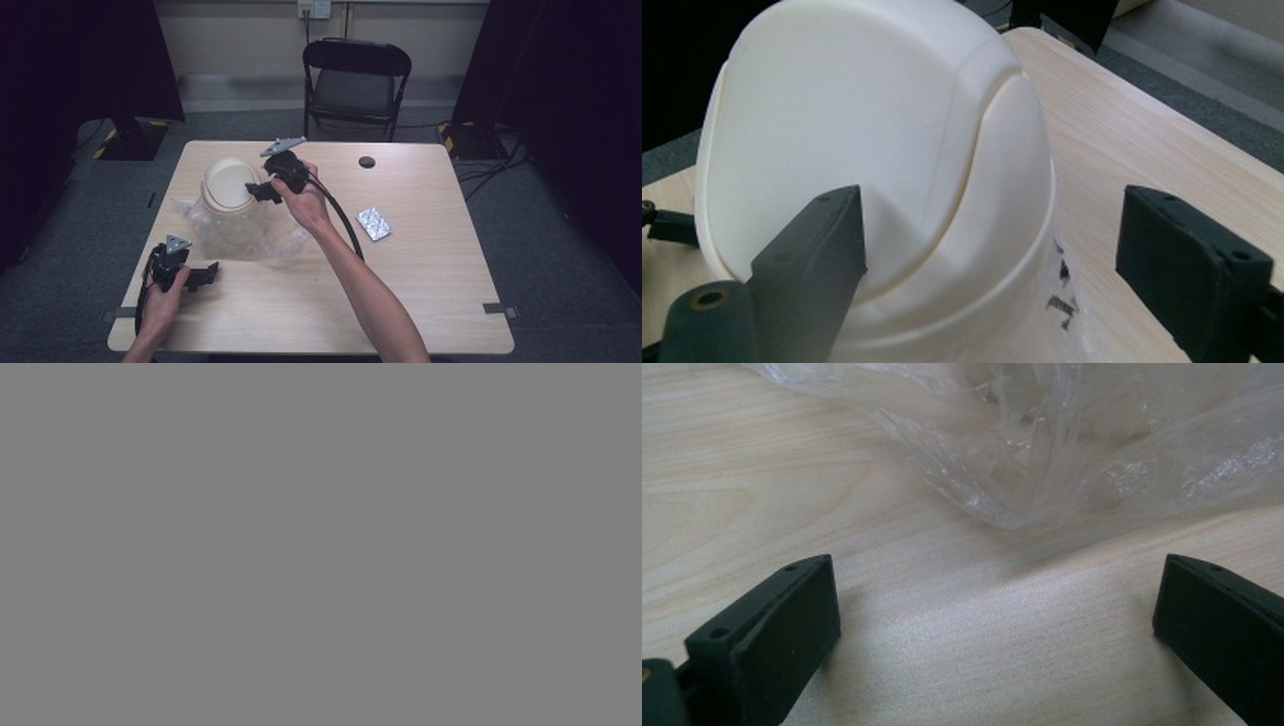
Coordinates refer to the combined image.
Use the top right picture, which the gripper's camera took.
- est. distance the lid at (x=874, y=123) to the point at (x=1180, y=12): 227.9 cm
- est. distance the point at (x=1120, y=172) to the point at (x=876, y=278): 28.1 cm
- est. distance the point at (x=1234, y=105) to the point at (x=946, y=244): 175.7 cm
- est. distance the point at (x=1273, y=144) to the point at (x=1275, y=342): 167.1 cm
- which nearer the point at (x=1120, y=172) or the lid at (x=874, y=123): the lid at (x=874, y=123)
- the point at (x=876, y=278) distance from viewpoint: 11.4 cm
